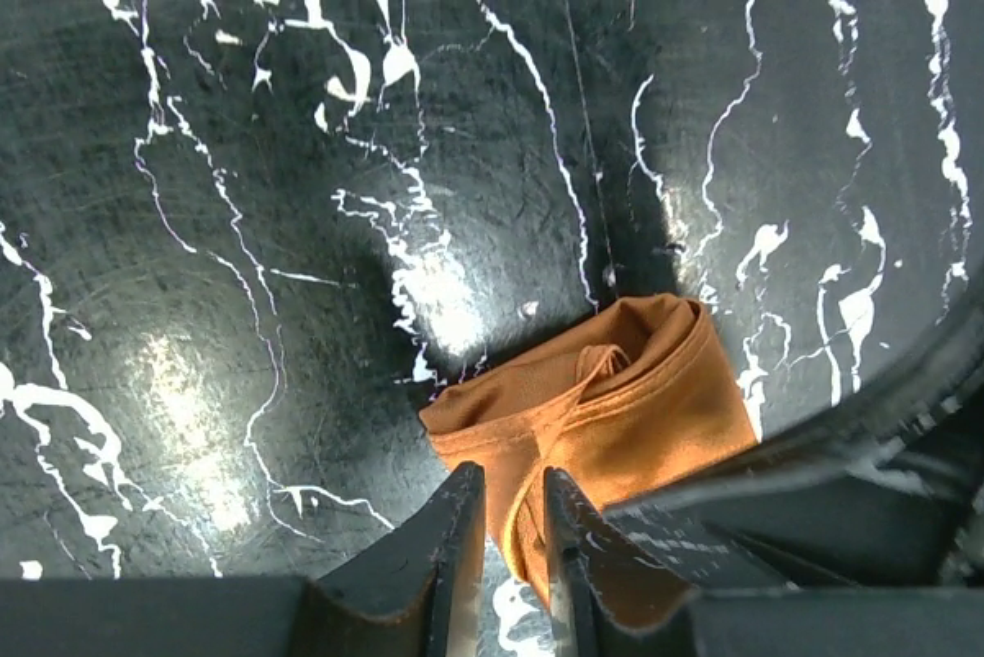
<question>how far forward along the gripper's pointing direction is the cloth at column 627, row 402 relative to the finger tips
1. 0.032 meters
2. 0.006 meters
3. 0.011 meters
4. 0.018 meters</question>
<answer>1</answer>
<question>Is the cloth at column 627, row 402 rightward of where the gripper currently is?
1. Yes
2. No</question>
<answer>1</answer>
